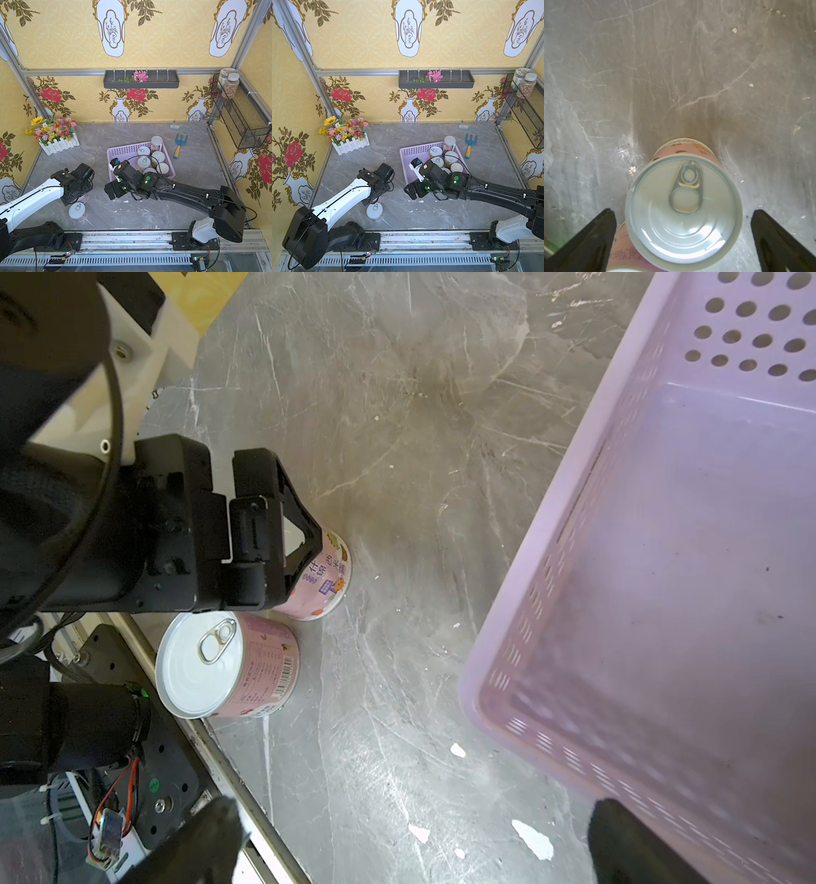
What's the left/right, up/down, in/out move that gets the jaws onto the lavender basket at pixel 583,560? Roughly is fine.
0.12 m to the right / 0.00 m up / 0.17 m forward
0.061 m forward along the gripper axis — would that still leave it short of the metal rail at pixel 234,776?
Yes
What lateral offset separates the metal rail at pixel 234,776 from the gripper's fingertips? Roughly is fine.
0.14 m to the left
